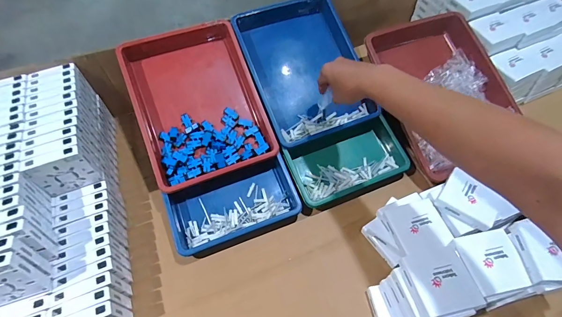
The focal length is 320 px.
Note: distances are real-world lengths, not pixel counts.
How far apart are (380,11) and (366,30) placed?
58 mm

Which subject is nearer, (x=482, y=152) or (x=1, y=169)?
(x=482, y=152)

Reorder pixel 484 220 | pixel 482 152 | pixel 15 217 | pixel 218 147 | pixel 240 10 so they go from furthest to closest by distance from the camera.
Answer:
pixel 240 10
pixel 218 147
pixel 484 220
pixel 15 217
pixel 482 152

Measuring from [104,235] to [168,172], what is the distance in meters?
0.149

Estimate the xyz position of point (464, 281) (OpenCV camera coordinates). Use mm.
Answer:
(259, 173, 446)

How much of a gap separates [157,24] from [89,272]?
2.262 m

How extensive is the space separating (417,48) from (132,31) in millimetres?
2173

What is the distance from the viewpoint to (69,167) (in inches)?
20.56

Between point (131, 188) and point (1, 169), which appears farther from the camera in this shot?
point (131, 188)

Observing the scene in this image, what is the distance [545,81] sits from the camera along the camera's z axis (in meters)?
0.715

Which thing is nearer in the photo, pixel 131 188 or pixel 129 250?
pixel 129 250

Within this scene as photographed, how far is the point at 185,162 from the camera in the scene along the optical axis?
61.5 centimetres

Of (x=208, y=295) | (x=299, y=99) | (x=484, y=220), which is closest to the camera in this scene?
(x=484, y=220)

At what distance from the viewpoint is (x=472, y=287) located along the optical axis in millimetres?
442

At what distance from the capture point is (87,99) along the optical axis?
61.3 centimetres

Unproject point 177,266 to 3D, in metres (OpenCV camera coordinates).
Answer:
(-0.185, 0.193, 0.568)

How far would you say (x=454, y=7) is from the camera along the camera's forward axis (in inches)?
28.96

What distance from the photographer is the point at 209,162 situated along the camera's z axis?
0.616 metres

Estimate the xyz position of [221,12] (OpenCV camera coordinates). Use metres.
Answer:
(-0.462, -1.137, 2.465)

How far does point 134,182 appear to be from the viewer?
2.188 feet

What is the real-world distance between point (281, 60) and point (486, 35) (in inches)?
17.66

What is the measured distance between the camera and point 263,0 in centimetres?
258.3

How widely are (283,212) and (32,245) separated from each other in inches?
15.48
